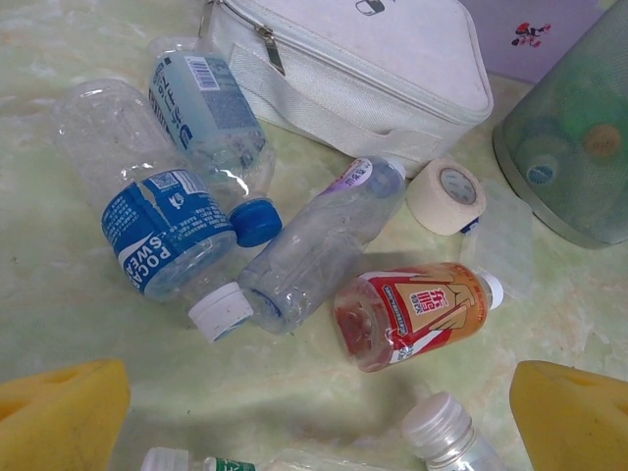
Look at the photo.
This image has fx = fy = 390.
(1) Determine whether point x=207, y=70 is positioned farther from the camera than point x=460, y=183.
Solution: no
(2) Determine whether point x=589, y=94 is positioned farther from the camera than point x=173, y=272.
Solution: yes
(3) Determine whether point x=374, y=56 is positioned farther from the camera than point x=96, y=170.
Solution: yes
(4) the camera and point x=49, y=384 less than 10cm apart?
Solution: yes
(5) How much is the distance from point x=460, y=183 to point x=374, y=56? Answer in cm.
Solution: 14.3
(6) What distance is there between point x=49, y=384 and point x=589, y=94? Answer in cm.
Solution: 47.6
